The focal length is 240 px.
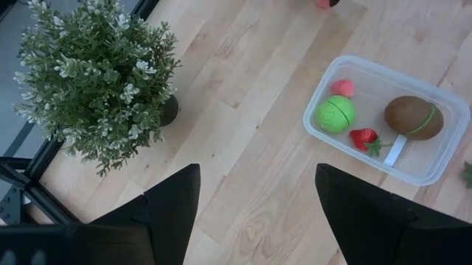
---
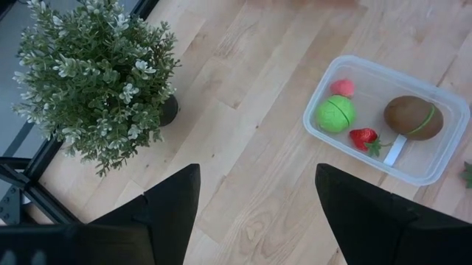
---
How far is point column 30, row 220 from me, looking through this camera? Somewhere near 16.7 in.
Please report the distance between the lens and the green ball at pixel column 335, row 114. The depth is 12.7 in.
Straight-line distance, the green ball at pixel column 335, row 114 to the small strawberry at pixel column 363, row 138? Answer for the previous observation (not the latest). Best guess: 2.0 in.
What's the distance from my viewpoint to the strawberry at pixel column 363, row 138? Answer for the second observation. Around 12.8 in.
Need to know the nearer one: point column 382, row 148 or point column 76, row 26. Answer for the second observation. Going with point column 76, row 26.
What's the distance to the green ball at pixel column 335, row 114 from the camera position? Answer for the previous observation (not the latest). I'd estimate 12.8 in.
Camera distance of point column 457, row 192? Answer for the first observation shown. I'd say 12.4 in.
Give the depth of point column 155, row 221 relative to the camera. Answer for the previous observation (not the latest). Depth: 2.5 in.
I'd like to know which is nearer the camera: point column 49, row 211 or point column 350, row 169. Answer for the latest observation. Should be point column 350, row 169.
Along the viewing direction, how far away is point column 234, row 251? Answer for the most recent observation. Its depth is about 14.0 in.
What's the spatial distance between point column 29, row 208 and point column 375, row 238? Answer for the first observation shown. I get 22.3 in.
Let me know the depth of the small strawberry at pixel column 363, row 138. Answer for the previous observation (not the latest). The camera is 12.8 in from the small strawberry at pixel column 363, row 138.
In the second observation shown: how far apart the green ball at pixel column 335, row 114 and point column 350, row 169 About 3.4 in.
